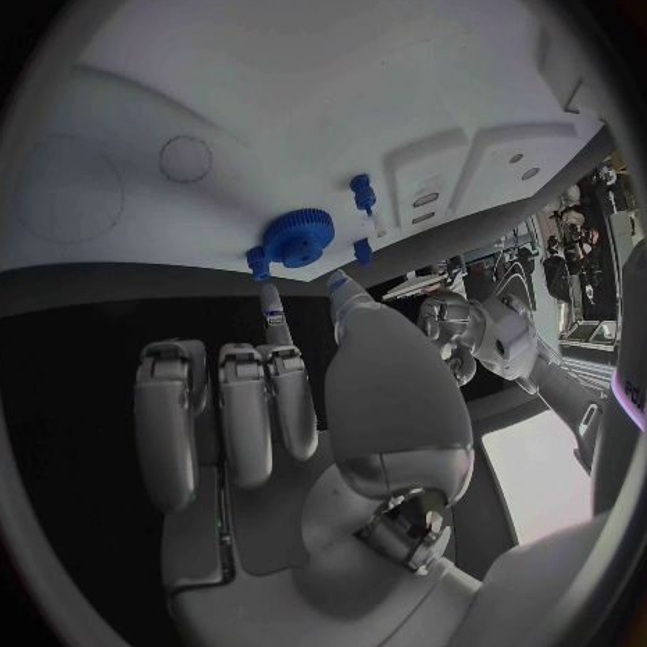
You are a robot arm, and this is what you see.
- Say whether the spot at (243, 227) is located less than 20 cm from the camera that shot this. (Y/N)
- Y
- The spot at (340, 153) is how far from the camera? Round it.
- 8 cm
- How much distance separates the camera from the spot at (217, 275)? Round it.
- 17 cm
